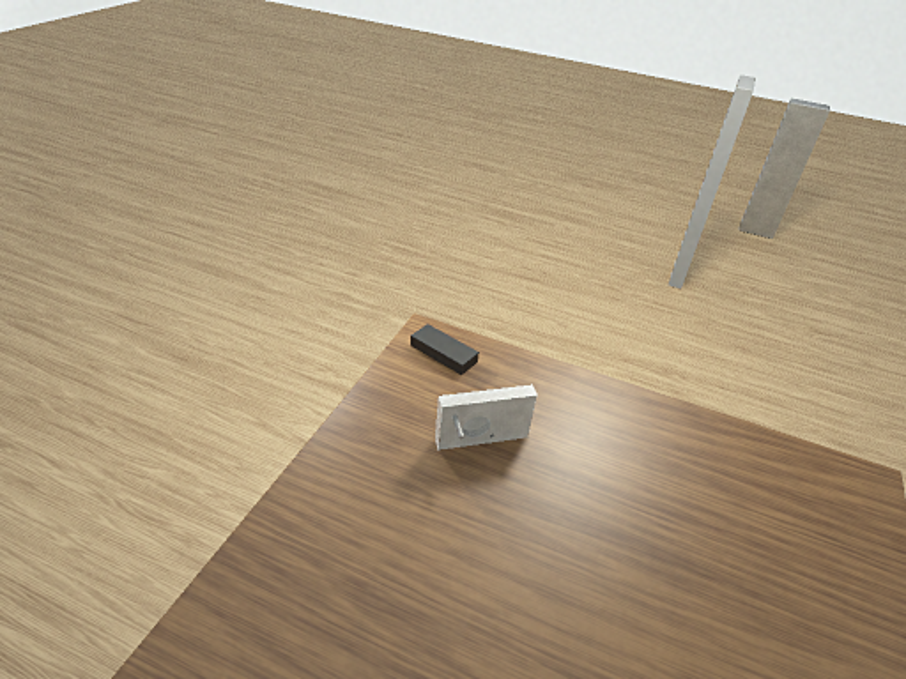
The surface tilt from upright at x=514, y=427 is 0 degrees.
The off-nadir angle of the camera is 51 degrees.
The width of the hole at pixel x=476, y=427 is 0.05 m.
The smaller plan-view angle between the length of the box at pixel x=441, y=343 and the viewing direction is 55 degrees.
